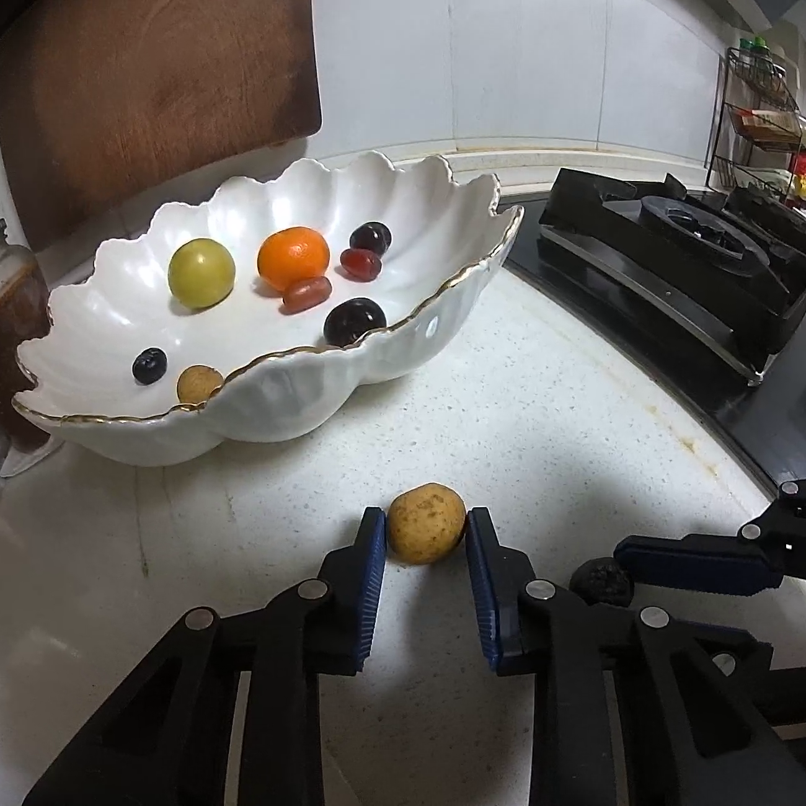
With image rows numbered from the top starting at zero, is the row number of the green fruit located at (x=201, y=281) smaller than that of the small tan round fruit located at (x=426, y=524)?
yes
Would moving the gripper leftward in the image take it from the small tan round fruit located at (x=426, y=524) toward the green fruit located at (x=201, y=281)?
yes
